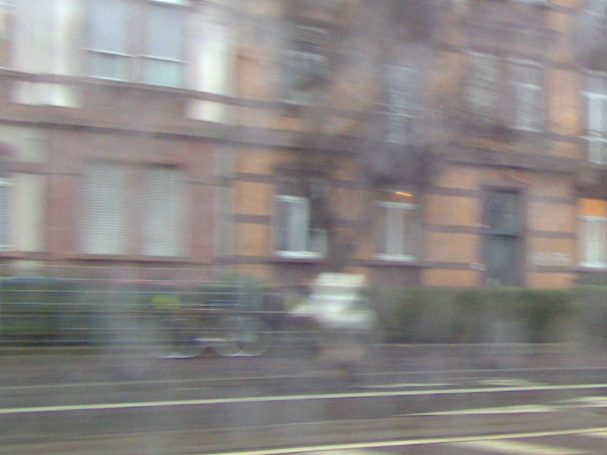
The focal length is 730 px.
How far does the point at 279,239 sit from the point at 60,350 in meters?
6.83

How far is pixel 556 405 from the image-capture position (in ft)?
45.6

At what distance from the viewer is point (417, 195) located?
19.3 metres

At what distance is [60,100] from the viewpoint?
1754 cm

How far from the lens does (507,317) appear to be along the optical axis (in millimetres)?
14073

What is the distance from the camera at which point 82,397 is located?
43.2 feet

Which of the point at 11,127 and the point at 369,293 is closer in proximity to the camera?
the point at 369,293

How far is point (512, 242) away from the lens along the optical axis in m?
19.9

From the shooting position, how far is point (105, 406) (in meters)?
13.1

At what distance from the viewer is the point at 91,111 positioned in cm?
1752

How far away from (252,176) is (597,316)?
351 inches

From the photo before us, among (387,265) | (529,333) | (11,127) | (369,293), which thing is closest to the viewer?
(369,293)

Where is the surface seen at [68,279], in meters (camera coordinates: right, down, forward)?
(-3.85, 0.88, 13.35)

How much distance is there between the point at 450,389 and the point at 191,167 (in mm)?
8130

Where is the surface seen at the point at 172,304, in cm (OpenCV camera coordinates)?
(-222, 134, 1356)

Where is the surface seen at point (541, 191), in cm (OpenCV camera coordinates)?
(675, -103, 1995)

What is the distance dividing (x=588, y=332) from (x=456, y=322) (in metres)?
4.44

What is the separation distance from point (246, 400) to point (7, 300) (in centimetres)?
417

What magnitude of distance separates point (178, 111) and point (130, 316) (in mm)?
6160

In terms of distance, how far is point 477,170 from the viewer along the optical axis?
19.6 m

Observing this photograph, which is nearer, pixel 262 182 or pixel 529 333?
pixel 529 333

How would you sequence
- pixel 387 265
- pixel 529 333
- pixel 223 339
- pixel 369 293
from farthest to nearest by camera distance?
pixel 387 265, pixel 529 333, pixel 223 339, pixel 369 293

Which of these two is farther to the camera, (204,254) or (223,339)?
(204,254)
